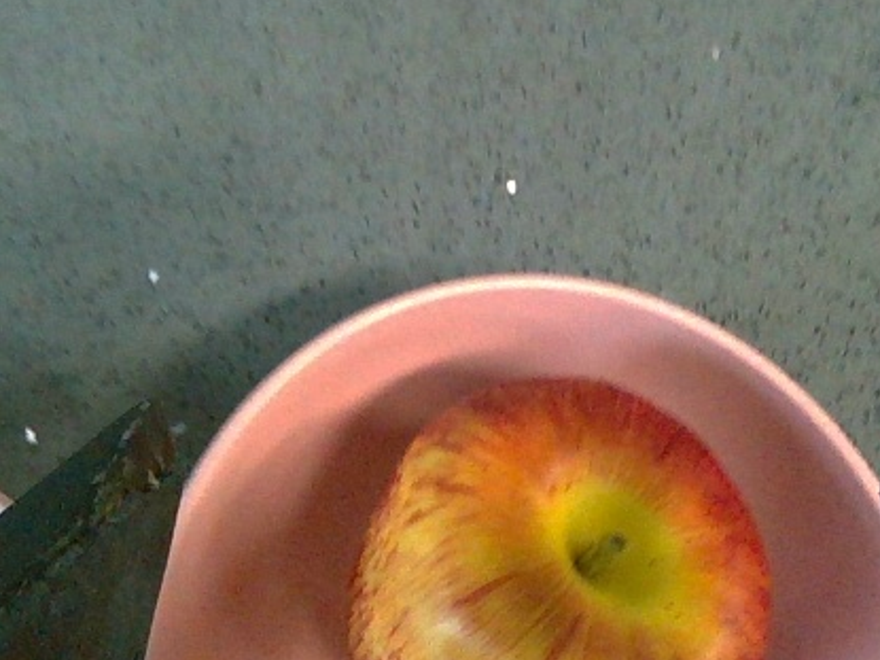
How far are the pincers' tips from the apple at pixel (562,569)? approx. 0.047 metres
